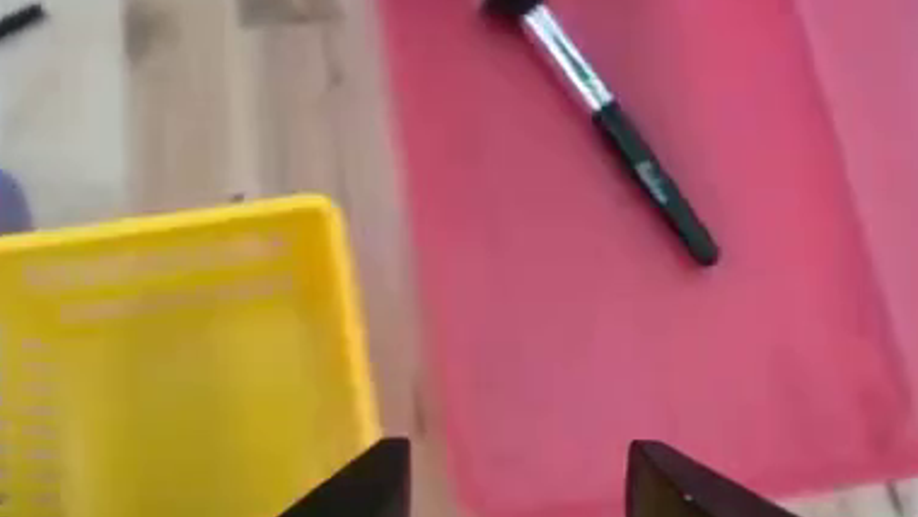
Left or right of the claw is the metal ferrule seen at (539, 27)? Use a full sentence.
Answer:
Aligning the TCP with the metal ferrule seen at (539, 27) requires a shift to the right.
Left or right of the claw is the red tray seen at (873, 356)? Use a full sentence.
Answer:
Aligning the TCP with the red tray seen at (873, 356) requires a shift to the right.
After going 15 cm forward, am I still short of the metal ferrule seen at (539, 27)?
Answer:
Yes.
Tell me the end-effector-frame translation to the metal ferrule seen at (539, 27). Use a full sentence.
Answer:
Using the gripper's own axes, the move from the fingertips to the metal ferrule seen at (539, 27) is 2.4 cm right, 6.1 cm up and 22.4 cm forward.
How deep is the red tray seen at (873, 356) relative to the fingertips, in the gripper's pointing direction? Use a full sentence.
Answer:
In the pointing direction, the distance still to close between the jaws and the red tray seen at (873, 356) is 17.0 cm.
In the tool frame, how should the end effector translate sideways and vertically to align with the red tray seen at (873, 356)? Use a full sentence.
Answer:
In the tool frame, pointing the fingers straight at the red tray seen at (873, 356) calls for a shift of 14.5 cm right and 5.2 cm down.
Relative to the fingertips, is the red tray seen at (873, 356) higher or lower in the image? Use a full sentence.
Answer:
The red tray seen at (873, 356) is higher in the image.
